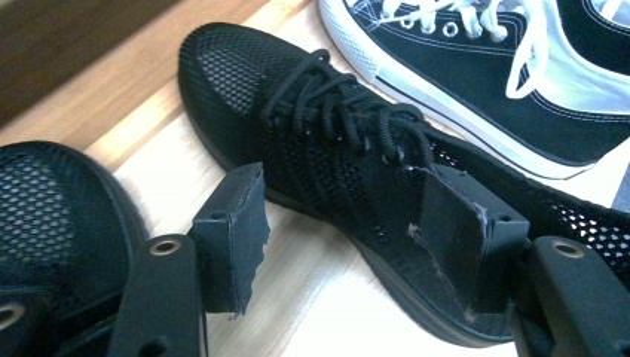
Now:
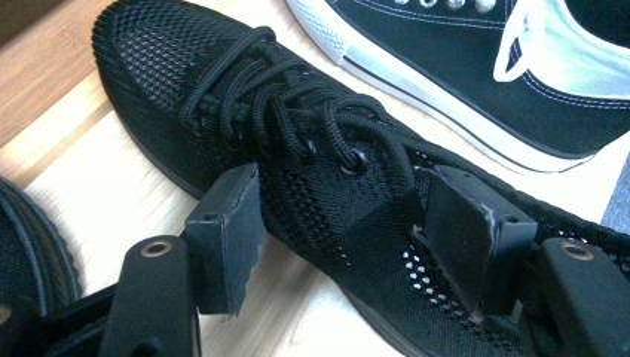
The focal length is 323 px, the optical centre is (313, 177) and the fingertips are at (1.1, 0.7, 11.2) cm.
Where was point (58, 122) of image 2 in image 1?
[138, 123]
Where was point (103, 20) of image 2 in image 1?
[189, 41]
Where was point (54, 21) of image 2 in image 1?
[135, 42]
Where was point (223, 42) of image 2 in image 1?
[288, 60]
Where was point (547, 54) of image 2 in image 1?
[551, 77]
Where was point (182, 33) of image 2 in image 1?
[253, 53]
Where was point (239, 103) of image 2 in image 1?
[308, 107]
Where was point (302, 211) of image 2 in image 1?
[352, 194]
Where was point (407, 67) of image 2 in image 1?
[432, 86]
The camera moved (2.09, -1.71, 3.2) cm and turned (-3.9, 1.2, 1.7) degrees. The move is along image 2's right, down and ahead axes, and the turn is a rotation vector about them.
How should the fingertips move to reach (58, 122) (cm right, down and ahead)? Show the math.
In image 1: (138, 123)
Lens distortion: small
With the camera's turn undone = (138, 123) rotated by (3.9, -1.2, -1.7) degrees = (125, 105)
Disparity in x = 125 - 58 = 67 px
Pixels from centre = 125 - 313 = -188 px
Depth = (focal length · move right - pixels from centre · move ahead) / disparity = (323 · 2.09 - (-188) · 3.2) / 67 = (675.07 - (-601.6)) / 67 = 1276.67 / 67 = 19.1 cm
Right of the camera = (x - centre x) · depth / focal length = (58 - 313) · 19.1 / 323 = -15.1 cm
Down from the camera = (y - centre y) · depth / focal length = (122 - 177) · 19.1 / 323 = -3.3 cm
From the fingertips = (right, down, depth) - fingertips = (-15.1, -3.3, 19.1) - (1.1, 0.7, 11.2) = (-16.2, -4.0, 7.9) cm
Between the fingers? no
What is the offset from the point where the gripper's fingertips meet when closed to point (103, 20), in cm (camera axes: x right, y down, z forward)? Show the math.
In image 1: (189, 41)
Lens distortion: small
With the camera's turn undone = (189, 41) rotated by (3.9, -1.2, -1.7) degrees = (173, 17)
Disparity in x = 173 - 103 = 70 px
Pixels from centre = 173 - 313 = -140 px
Depth = (focal length · move right - pixels from centre · move ahead) / disparity = (323 · 2.09 - (-140) · 3.2) / 70 = (675.07 - (-448)) / 70 = 1123.07 / 70 = 16.0 cm
Right of the camera ≈ -10.5 cm
Down from the camera ≈ -7.9 cm
From the fingertips = (right, down, depth) - fingertips = (-10.5, -7.9, 16.0) - (1.1, 0.7, 11.2) = (-11.6, -8.6, 4.8) cm
Between the fingers? no
